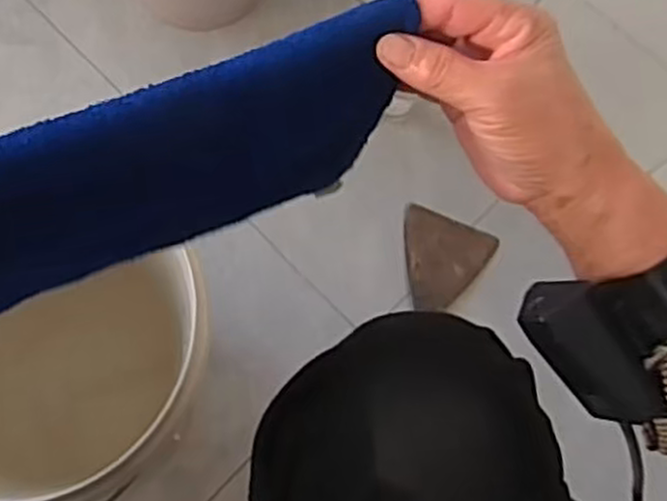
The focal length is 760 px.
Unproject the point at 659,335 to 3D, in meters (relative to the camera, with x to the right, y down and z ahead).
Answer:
(0.143, 0.036, 0.373)

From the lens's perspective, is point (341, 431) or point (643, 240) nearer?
point (643, 240)

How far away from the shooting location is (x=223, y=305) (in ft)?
2.733

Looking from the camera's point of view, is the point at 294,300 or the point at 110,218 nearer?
the point at 110,218

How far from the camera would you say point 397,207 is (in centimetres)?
89.7

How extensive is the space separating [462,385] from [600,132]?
0.469 ft

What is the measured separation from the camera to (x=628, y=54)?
0.755 meters

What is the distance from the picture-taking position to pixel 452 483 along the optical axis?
15.61 inches

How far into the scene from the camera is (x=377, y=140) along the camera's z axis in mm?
886

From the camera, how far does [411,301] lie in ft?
2.870

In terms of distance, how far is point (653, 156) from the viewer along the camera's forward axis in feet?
2.701

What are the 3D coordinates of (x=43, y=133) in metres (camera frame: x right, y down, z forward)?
(-0.126, -0.051, 0.313)

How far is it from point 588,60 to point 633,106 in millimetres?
64

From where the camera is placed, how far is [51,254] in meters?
0.402

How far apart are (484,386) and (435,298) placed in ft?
1.547

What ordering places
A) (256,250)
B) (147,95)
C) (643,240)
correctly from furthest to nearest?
(256,250)
(643,240)
(147,95)

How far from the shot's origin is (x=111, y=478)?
544 millimetres

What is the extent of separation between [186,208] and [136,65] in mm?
543

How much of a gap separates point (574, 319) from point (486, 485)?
97mm

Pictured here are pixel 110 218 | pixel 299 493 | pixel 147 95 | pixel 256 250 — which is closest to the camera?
pixel 147 95

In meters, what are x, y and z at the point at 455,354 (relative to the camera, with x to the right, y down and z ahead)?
(0.061, 0.052, 0.417)

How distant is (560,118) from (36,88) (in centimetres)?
69.1
